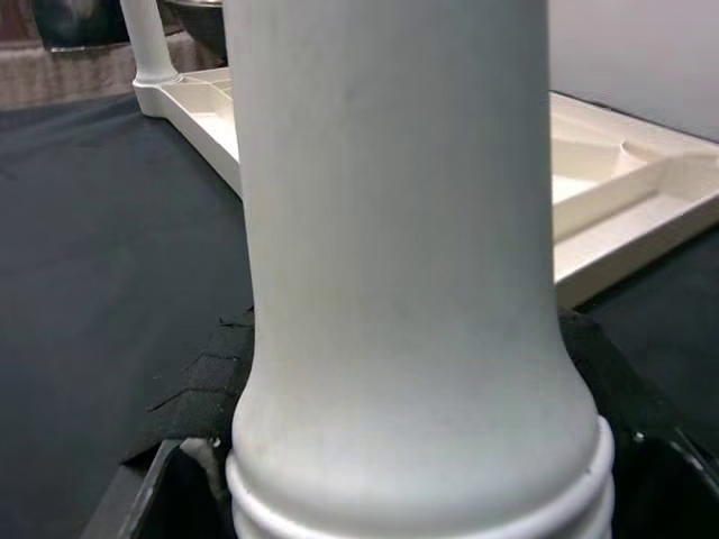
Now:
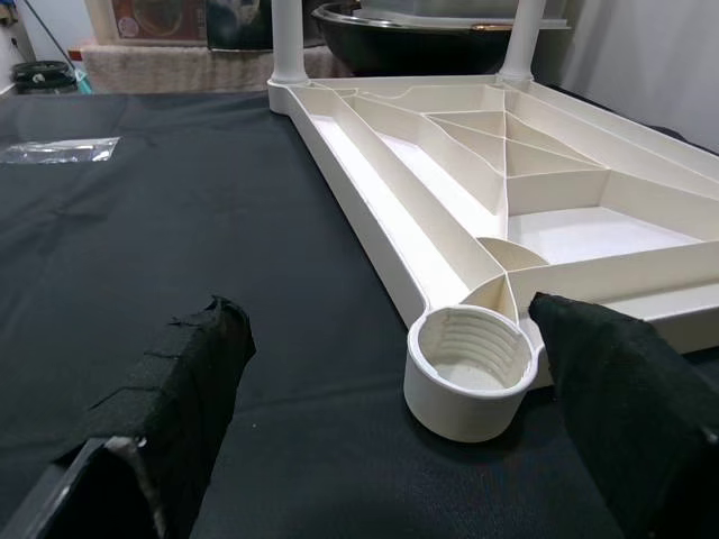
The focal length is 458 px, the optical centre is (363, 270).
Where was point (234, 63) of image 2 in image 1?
[81, 63]
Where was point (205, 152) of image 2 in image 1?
[80, 175]
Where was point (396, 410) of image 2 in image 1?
hidden
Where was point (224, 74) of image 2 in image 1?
[72, 77]
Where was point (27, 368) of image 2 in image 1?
out of view
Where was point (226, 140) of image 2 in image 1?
[101, 157]
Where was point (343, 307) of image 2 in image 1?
hidden
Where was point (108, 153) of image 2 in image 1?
out of view
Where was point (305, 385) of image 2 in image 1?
hidden
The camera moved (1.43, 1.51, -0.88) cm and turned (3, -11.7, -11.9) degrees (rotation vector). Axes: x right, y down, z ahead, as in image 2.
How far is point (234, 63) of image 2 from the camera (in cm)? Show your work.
In image 1: (81, 63)
Lens distortion: small
Corrected for the turn = (81, 63) rotated by (-3, 11.7, 11.9) degrees = (241, 69)
Shift in x = 241 - 234 = 7 px, too small to triangulate
Estimated depth ≈ 95.0 cm
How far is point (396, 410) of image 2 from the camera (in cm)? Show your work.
In image 1: hidden, so can't triangulate
Estimated depth ≈ 20.7 cm
